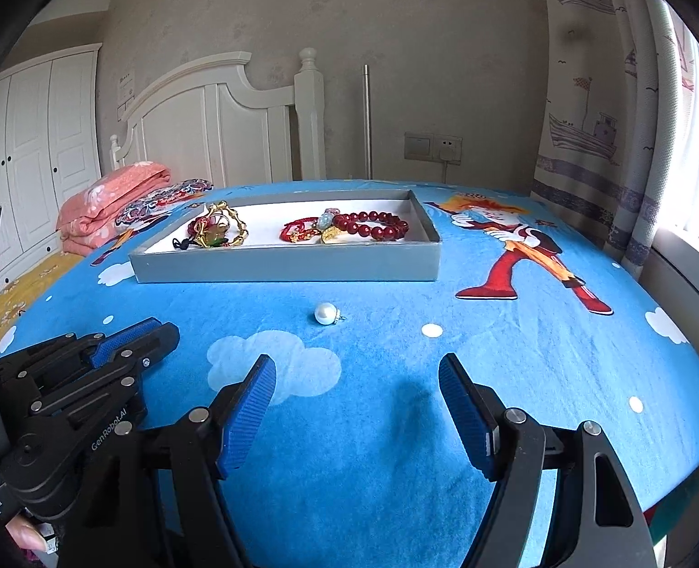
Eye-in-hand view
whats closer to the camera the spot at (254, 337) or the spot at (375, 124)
spot at (254, 337)

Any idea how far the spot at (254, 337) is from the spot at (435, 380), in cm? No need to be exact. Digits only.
11

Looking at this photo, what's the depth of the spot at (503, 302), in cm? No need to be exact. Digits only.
19

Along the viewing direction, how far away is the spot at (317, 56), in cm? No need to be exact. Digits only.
70

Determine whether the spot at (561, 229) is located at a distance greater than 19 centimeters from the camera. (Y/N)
Y

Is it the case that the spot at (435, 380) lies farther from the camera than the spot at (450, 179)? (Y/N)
N

